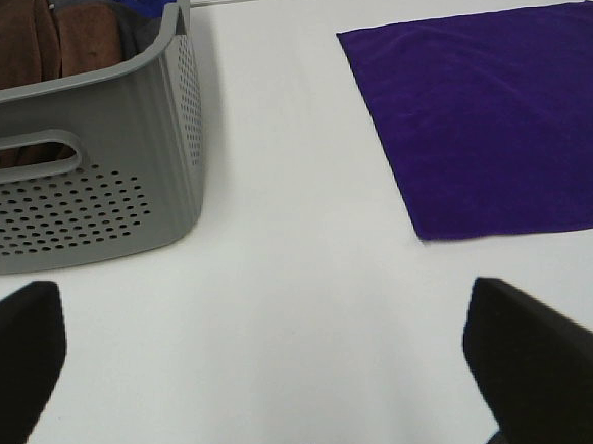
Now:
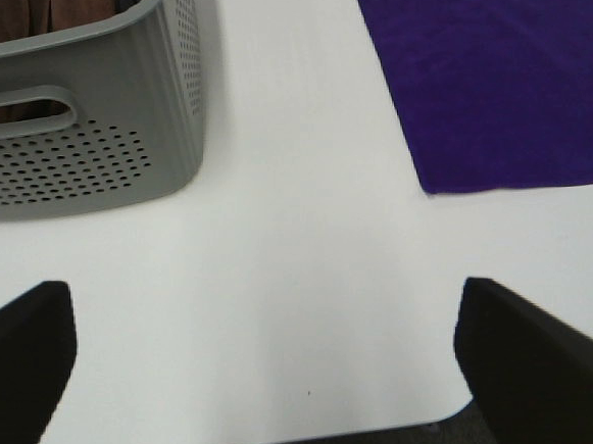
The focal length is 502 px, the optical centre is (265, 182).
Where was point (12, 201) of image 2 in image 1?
[13, 251]
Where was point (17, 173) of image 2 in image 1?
[20, 220]
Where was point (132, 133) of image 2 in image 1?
[133, 178]
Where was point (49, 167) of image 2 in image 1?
[51, 214]
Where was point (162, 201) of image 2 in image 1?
[161, 251]
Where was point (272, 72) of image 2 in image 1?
[269, 130]
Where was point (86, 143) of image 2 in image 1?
[88, 188]
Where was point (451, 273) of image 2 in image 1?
[451, 318]
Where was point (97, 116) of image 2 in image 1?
[100, 161]
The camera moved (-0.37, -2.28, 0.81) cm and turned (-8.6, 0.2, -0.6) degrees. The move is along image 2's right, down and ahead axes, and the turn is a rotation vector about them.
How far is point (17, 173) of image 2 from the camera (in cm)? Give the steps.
Same point in image 1: (20, 220)
Lens distortion: small
Corrected for the turn = (20, 220) rotated by (8.6, -0.2, 0.6) degrees = (18, 142)
Shift in y = 142 − 173 = -31 px
Pixels from centre = 142 − 182 = -40 px
Depth = (focal length × move down − pixels from centre × move ahead) ÷ shift = (502 × (-2.28) − (-40) × 0.81) ÷ (-31) = (-1144.56 − (-32.4)) ÷ (-31) = -1112.16 ÷ (-31) = 35.9 cm
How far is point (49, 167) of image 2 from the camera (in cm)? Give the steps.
Same point in image 1: (51, 214)
Lens distortion: small
Corrected for the turn = (51, 214) rotated by (8.6, -0.2, 0.6) degrees = (49, 136)
Shift in y = 136 − 167 = -31 px
Pixels from centre = 136 − 182 = -46 px
Depth = (focal length × move down − pixels from centre × move ahead) ÷ shift = (502 × (-2.28) − (-46) × 0.81) ÷ (-31) = (-1144.56 − (-37.26)) ÷ (-31) = -1107.3 ÷ (-31) = 35.7 cm
